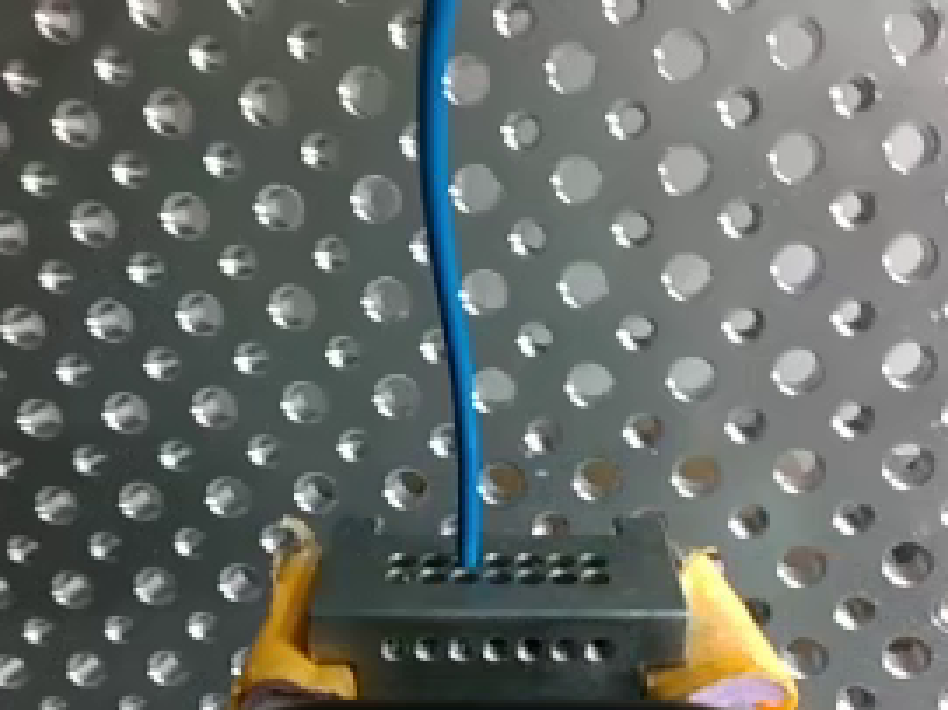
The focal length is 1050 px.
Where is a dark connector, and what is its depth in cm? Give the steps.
Location: (491, 606)
Edges: (313, 608), (683, 608)
Size in pixels = 683 - 313 = 370 px
Real size: about 4.0 cm
Depth = focal length * real size / size in pixels = 1050 * 4.0 / 370 = 11.4 cm
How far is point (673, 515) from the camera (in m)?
0.216
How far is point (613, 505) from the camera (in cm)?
21.7
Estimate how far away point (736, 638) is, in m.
0.118
